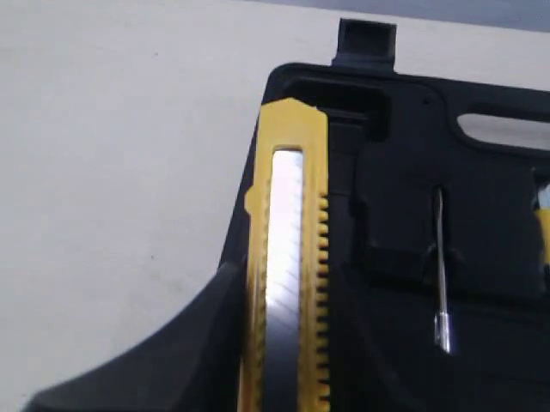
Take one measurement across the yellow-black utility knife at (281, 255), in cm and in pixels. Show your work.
Physical size ≈ 2.1 cm
Edge pixels: (248, 255), (327, 255)
Apparent size = 327 − 248 = 79 px
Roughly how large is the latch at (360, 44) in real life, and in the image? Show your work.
Physical size ≈ 3.1 cm
Edge pixels: (337, 42), (395, 48)
Apparent size = √((395 − 337)² + (48 − 42)²) = 58 px
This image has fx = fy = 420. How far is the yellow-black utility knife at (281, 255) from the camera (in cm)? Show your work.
Distance = focal length × physical size / apparent size = 420 × 2.1 / 79 = 11.2 cm
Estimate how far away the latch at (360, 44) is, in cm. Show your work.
Distance = focal length × physical size / apparent size = 420 × 3.1 / 58 = 22.4 cm
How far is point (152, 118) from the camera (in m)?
0.245
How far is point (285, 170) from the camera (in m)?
0.123
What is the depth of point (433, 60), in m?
0.272
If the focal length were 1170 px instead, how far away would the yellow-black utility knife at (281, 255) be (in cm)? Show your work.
Distance = focal length × physical size / apparent size = 1170 × 2.1 / 79 = 31.1 cm
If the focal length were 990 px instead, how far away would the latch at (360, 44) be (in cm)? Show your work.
Distance = focal length × physical size / apparent size = 990 × 3.1 / 58 = 52.9 cm
